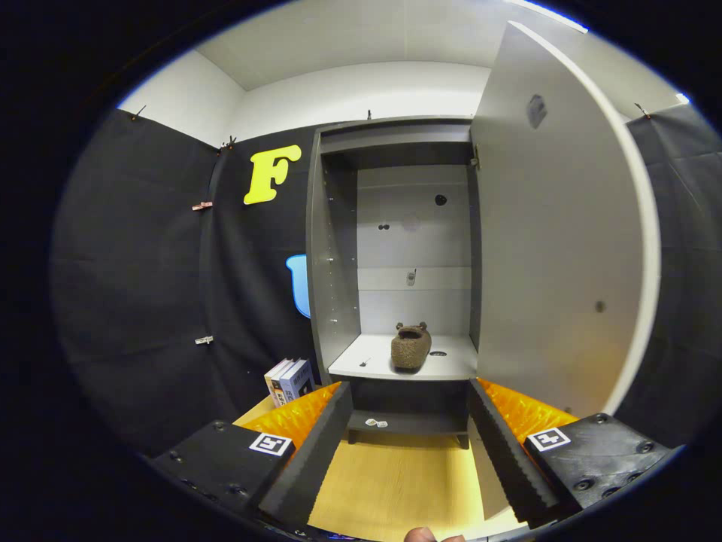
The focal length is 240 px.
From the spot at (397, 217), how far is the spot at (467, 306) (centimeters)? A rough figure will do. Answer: Close to 41 cm.
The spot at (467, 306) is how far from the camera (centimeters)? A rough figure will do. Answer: It's roughly 74 cm from the lens.
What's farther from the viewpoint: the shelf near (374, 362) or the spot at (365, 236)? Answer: The spot at (365, 236) is deeper.
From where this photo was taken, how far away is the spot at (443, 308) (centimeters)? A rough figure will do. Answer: Roughly 75 cm.
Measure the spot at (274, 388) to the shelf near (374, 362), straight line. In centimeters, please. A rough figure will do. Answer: 38 cm or so.
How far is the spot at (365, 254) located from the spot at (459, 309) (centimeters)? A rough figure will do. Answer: It's about 37 cm.
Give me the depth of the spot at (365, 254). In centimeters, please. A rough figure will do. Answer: Looks like 81 cm.
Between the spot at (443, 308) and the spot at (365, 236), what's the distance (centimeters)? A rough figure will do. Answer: Estimated: 38 cm.
